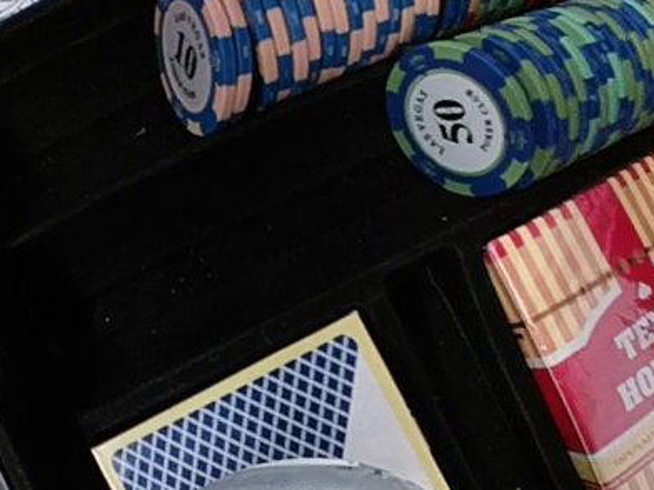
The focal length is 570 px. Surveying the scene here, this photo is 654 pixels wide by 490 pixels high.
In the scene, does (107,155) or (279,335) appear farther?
(107,155)

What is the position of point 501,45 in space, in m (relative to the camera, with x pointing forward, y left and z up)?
(0.116, -0.038, 0.044)

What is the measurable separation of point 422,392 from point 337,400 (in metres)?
0.02

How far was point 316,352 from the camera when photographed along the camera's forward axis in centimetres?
11.6

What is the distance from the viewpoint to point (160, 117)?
5.66 inches

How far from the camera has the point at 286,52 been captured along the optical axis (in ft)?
0.38

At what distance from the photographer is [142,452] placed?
0.354 feet

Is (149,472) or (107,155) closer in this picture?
(149,472)

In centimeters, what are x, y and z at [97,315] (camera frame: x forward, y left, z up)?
(12.3, 5.3, -1.6)

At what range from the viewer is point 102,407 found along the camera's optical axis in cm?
11.1

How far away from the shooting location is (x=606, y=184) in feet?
0.43

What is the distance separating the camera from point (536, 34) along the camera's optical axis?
118 millimetres

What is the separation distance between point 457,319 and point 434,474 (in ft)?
0.11

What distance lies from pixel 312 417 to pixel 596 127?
0.302ft

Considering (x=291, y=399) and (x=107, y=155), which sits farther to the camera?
(x=107, y=155)

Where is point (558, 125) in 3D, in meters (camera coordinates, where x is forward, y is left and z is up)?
(0.117, -0.051, 0.027)

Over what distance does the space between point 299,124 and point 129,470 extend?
86 millimetres

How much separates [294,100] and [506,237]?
5.8cm

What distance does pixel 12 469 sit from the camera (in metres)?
0.09

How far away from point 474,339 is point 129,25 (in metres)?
0.12

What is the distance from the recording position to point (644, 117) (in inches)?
5.04
